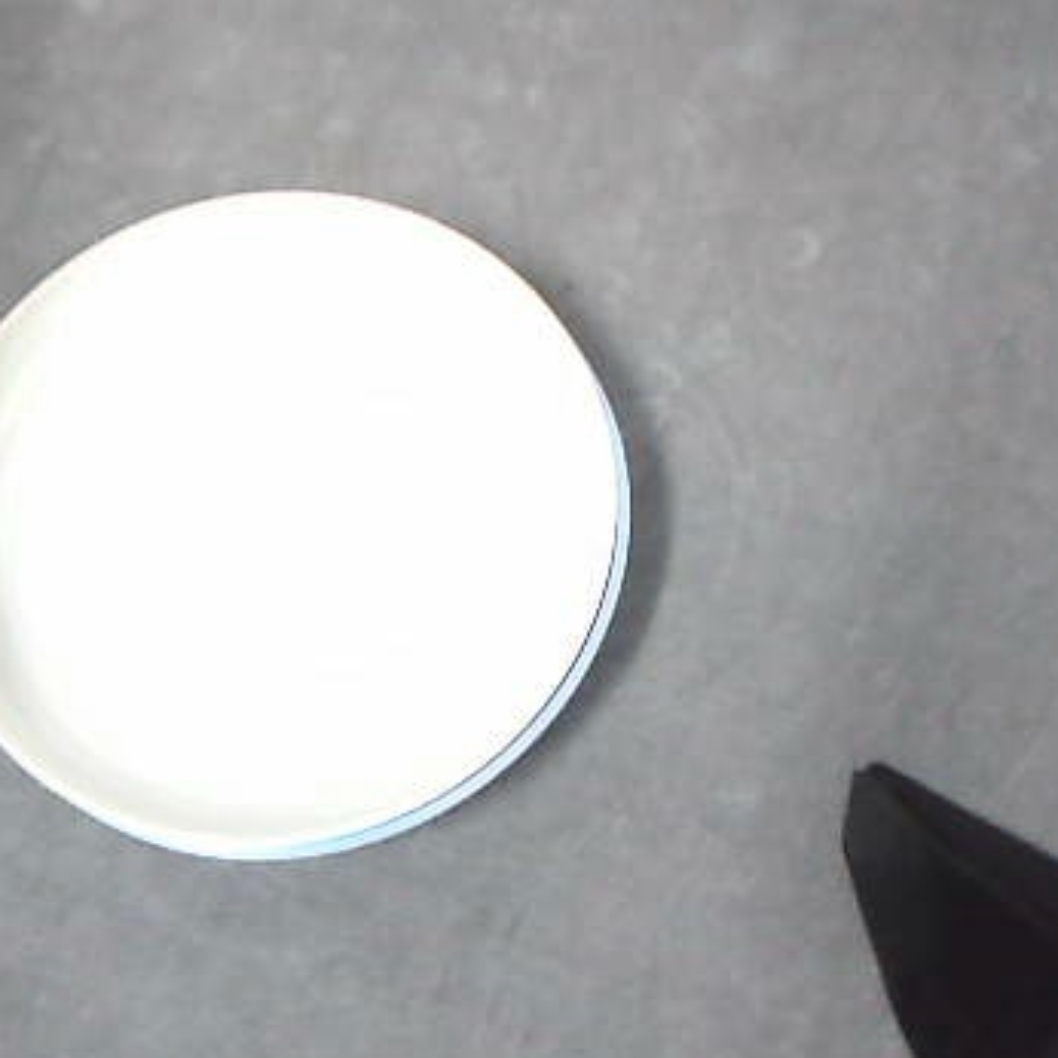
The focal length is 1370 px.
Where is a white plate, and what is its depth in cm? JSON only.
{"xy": [276, 478], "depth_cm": 42.9}
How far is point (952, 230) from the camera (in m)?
0.427
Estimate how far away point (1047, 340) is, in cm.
40.5
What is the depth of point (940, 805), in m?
0.111
